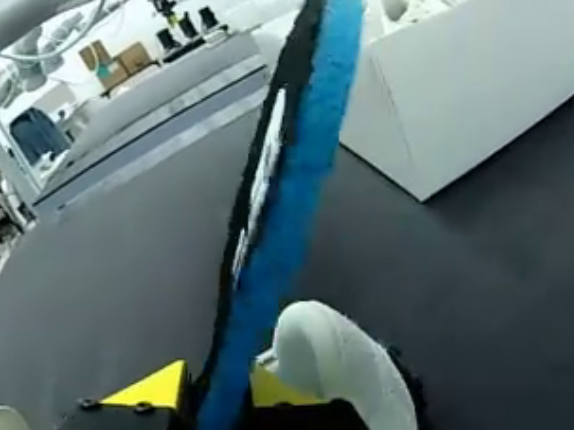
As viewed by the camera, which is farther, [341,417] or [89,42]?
[89,42]

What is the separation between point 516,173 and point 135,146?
0.950 m

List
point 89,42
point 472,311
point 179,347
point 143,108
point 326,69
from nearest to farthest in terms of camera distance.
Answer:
point 326,69
point 472,311
point 179,347
point 143,108
point 89,42

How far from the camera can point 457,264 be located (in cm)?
26.1

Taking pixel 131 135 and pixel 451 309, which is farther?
pixel 131 135

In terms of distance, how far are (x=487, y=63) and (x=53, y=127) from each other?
3738 millimetres

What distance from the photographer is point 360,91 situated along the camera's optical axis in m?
0.316

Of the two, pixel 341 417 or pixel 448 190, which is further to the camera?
pixel 448 190

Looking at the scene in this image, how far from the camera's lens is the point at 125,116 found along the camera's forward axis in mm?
1438

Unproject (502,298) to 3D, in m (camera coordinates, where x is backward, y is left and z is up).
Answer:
(-0.222, -0.139, -0.051)

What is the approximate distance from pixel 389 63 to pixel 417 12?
280 millimetres

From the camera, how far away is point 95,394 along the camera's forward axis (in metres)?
0.291

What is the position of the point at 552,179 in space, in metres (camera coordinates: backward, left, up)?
(-0.275, -0.221, 0.029)

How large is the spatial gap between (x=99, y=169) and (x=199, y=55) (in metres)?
1.141

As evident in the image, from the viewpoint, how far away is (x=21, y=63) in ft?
3.971

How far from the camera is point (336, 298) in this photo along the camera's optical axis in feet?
0.939

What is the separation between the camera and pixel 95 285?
17.86 inches

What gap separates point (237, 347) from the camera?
2.93 inches

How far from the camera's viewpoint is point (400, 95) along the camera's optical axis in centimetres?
27.3

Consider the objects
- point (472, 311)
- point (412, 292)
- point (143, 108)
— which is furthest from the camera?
point (143, 108)

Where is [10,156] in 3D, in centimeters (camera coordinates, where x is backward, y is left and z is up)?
(-166.1, 139.5, 31.1)

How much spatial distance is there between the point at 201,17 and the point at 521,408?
12.608ft

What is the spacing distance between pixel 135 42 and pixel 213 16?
98.0 centimetres
